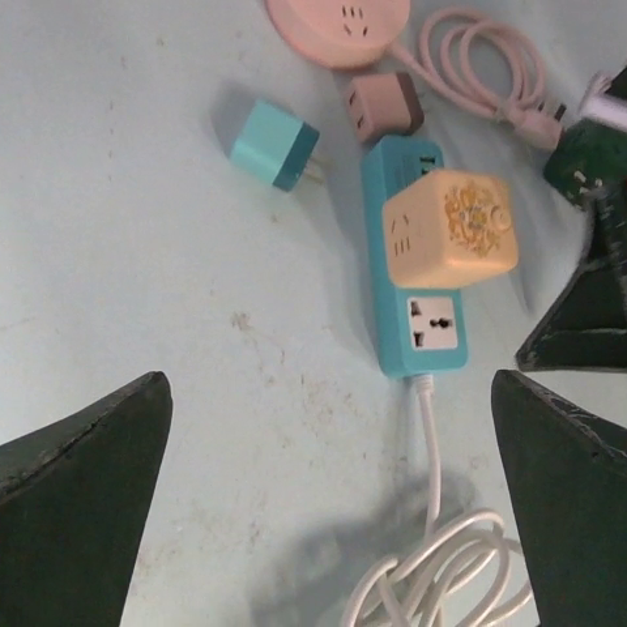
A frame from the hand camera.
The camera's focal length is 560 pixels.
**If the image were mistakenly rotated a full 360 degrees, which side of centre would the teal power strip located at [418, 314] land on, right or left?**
right

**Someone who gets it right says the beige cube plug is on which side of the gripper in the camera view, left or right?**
right

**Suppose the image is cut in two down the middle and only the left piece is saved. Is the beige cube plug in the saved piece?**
no

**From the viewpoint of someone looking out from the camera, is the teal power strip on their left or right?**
right

